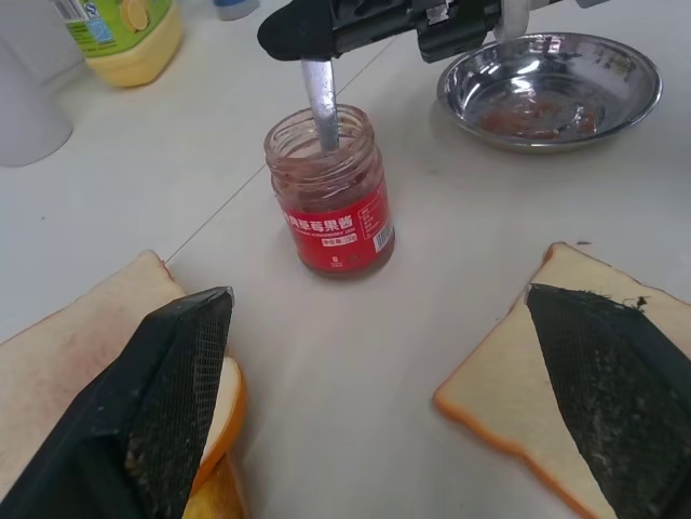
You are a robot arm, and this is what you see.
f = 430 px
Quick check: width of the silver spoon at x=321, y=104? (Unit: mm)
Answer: 12
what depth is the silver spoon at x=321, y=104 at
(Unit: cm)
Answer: 19.8
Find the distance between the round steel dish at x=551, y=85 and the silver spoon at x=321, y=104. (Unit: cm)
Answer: 21.6
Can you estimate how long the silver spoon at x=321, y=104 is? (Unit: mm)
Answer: 40
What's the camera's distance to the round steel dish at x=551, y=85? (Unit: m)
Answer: 0.319
